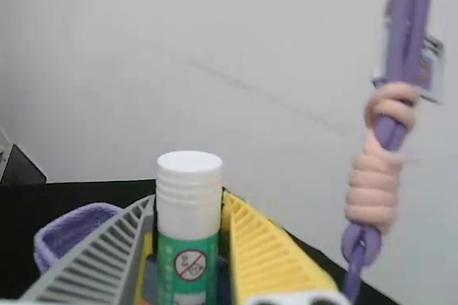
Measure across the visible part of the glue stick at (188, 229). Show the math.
Actual size ≈ 2.1 cm
Edges: (158, 229), (218, 229)
Apparent size = 218 − 158 = 60 px
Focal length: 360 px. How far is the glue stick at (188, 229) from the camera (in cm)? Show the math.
Depth = focal length × actual size / apparent size = 360 × 2.1 / 60 = 12.6 cm
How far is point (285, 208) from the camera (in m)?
0.69
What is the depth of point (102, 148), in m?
1.08
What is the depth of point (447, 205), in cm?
54.1
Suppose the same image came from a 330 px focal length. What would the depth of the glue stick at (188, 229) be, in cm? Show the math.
Depth = focal length × actual size / apparent size = 330 × 2.1 / 60 = 11.6 cm
